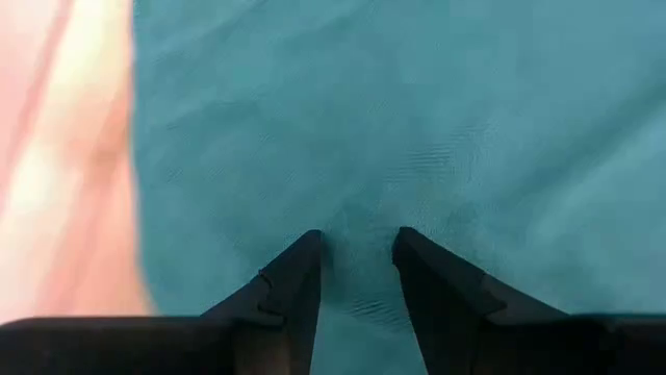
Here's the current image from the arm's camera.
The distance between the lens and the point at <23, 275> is 11.8 cm.
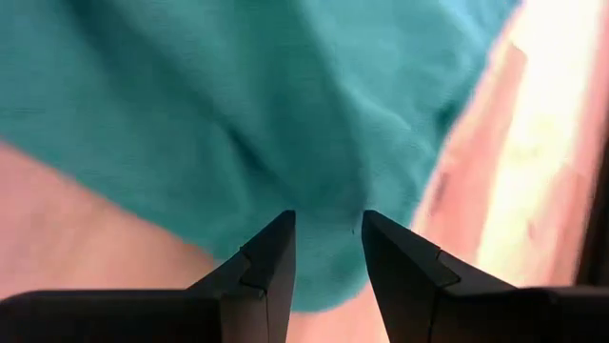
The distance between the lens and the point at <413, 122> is 15.1 cm.
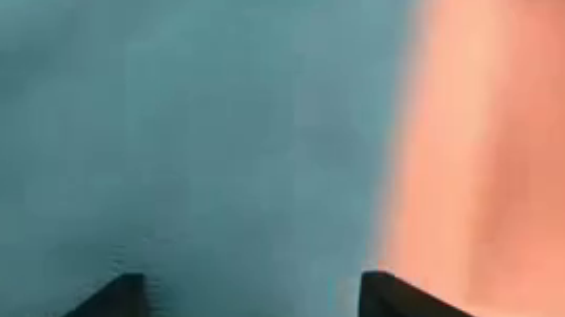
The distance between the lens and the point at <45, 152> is 11.9 cm.
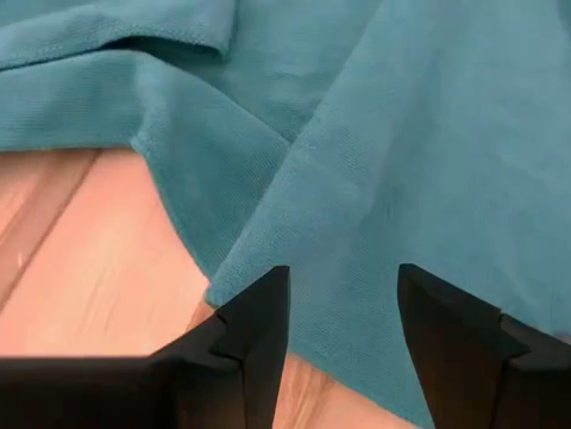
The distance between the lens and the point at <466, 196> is 17.1 cm.
